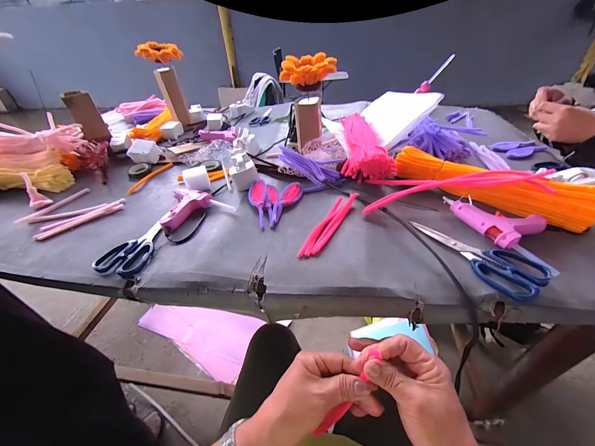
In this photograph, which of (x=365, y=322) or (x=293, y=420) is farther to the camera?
(x=365, y=322)

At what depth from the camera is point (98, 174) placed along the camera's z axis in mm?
669

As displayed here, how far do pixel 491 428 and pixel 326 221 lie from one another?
2.701 ft

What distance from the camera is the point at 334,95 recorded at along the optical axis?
2273 mm

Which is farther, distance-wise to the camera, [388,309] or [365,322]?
[365,322]

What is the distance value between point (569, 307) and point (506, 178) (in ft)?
0.648

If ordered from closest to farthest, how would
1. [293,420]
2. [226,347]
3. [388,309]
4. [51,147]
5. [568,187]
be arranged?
[293,420]
[388,309]
[568,187]
[51,147]
[226,347]

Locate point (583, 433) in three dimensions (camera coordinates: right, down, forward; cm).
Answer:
(86.0, 63.2, 76.9)

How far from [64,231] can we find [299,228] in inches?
17.52

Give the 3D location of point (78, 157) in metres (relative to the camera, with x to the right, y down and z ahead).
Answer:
(-0.549, -0.163, 0.641)

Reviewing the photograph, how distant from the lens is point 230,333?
1156 mm

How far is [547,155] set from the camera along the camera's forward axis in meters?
0.598

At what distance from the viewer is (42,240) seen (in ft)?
1.563

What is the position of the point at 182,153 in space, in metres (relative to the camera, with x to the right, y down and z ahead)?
(-0.307, -0.186, 0.687)

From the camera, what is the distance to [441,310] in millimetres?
324

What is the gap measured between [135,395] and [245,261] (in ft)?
3.244

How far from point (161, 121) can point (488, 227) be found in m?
0.954

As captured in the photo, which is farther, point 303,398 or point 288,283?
point 288,283

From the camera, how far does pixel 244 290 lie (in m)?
0.345

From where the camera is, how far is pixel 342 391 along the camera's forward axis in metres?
0.273

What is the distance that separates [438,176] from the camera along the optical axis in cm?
47.4

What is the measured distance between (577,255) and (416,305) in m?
0.261

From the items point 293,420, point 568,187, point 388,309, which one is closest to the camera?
point 293,420
